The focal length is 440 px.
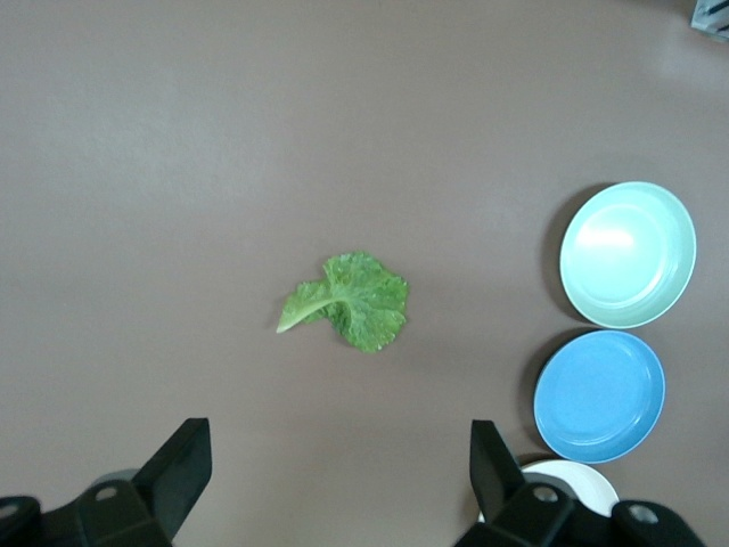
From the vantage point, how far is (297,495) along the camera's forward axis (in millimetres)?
614

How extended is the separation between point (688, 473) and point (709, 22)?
0.65 meters

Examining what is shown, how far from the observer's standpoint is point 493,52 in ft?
1.83

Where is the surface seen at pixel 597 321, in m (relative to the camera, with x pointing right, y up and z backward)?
(0.315, -0.060, -0.604)

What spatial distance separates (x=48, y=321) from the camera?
54.2cm

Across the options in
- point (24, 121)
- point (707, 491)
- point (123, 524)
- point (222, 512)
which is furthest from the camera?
point (707, 491)

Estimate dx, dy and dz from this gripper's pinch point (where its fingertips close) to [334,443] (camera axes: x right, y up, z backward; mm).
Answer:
(-37, -167, -445)

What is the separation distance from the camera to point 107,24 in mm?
502

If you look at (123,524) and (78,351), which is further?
(78,351)

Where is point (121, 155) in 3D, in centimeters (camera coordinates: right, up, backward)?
(-29.5, 14.7, -52.4)

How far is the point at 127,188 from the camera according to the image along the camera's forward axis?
0.53 m

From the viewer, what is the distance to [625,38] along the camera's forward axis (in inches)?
22.62

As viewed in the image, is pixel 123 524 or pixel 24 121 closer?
pixel 123 524

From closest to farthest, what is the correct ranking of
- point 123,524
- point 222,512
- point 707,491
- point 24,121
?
1. point 123,524
2. point 24,121
3. point 222,512
4. point 707,491

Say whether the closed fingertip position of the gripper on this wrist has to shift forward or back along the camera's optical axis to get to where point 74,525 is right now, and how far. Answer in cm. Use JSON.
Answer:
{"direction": "back", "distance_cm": 6.6}

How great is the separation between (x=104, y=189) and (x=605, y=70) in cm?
65.5

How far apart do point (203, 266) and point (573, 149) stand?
508mm

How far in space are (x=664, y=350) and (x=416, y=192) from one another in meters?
0.44

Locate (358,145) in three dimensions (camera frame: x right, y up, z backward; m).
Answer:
(-0.013, 0.167, -0.555)

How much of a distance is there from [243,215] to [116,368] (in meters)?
0.25

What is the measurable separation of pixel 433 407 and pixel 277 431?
8.56 inches

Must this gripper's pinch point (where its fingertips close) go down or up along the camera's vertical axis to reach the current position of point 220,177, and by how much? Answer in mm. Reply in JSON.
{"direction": "up", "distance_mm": 186}

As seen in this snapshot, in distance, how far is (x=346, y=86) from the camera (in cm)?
54.2

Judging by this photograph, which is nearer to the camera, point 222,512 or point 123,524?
point 123,524

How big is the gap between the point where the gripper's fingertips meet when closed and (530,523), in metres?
0.08

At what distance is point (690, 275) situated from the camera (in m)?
0.61

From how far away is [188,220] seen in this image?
54.4 centimetres
